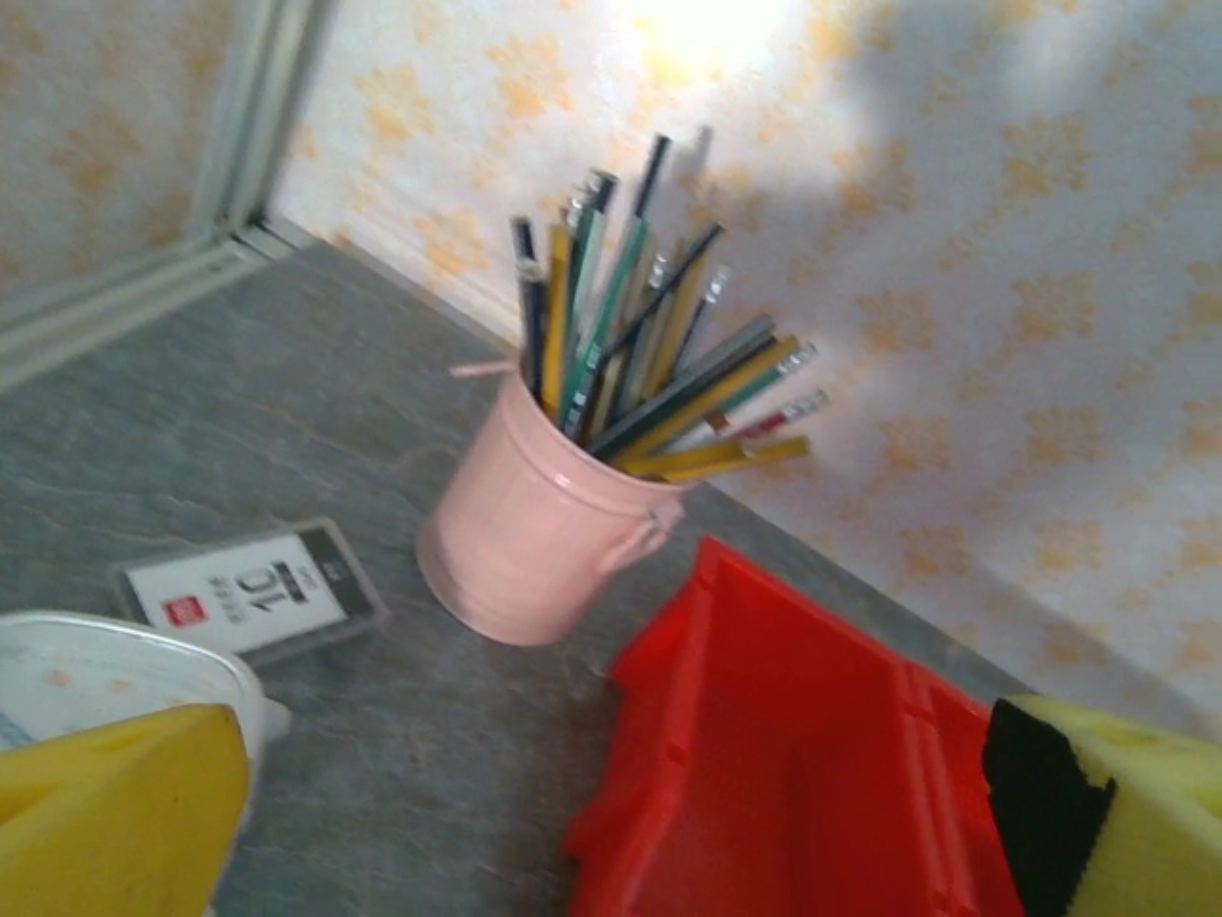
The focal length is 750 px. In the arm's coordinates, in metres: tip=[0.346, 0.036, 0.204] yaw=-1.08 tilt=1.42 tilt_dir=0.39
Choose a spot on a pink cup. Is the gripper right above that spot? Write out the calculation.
Pink cup: at (526, 545)
Going straight down, the gripper lands: below the picture
Gap right in the picture ≈ 0.037 m
Gap up in the picture ≈ 0.177 m
Picture right, in the arm's axes = (cos(yaw), sin(yaw)) = (cos(-1.08), sin(-1.08)) = (0.471, -0.882)
Picture up, in the arm's axes = (-sin(yaw), cos(yaw)) = (0.882, 0.471)
Move = gap right × picture right + gap up × picture up = 0.037 × (0.471, -0.882) + 0.177 × (0.882, 0.471) = (0.174, 0.051) m
New position = tip + move = (0.346, 0.036) + (0.174, 0.051) = (0.520, 0.087) m
Length of the move = √(0.174² + 0.051²) = 0.181 m
Lined up (within 0.02 m)? 0.181 ≥ 0.02, so no
